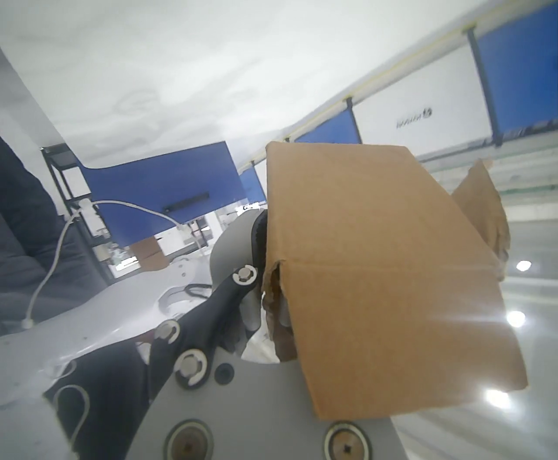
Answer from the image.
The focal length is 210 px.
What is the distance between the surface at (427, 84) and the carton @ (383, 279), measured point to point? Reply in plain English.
Approximately 321.8 cm.
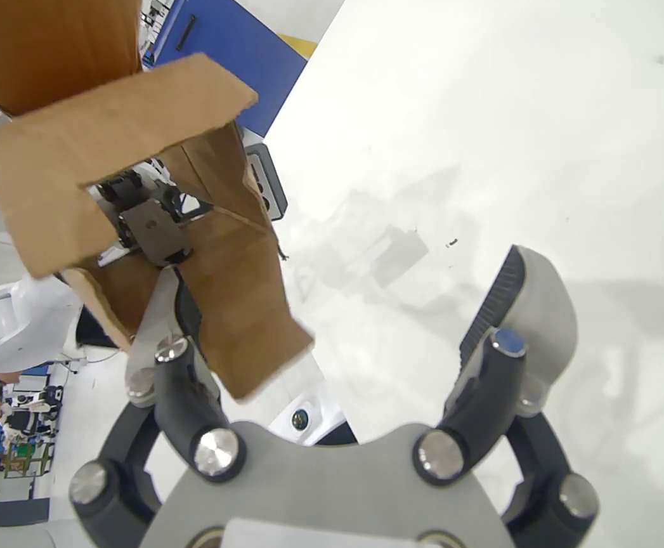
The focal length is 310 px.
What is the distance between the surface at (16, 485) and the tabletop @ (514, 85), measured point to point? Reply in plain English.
Approximately 680.4 cm.
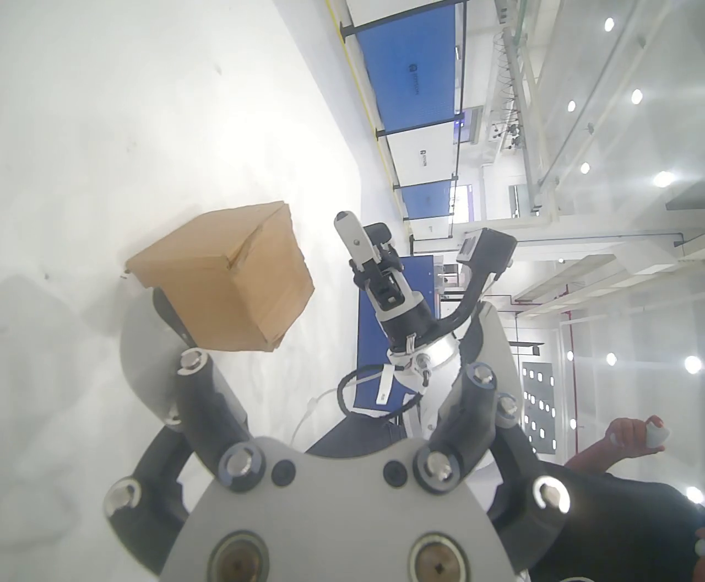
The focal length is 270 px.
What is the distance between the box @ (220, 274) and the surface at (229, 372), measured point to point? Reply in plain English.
Approximately 14.4 cm.
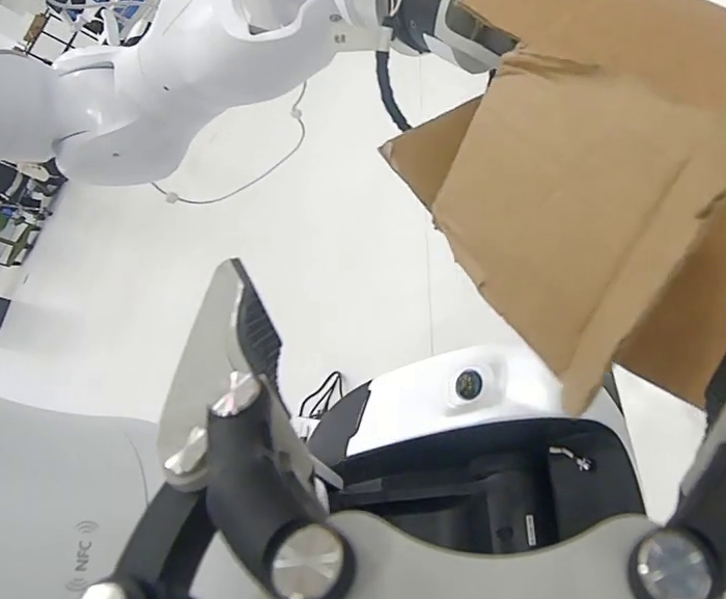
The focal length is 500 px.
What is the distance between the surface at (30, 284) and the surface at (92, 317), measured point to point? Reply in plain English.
Approximately 195.1 cm.
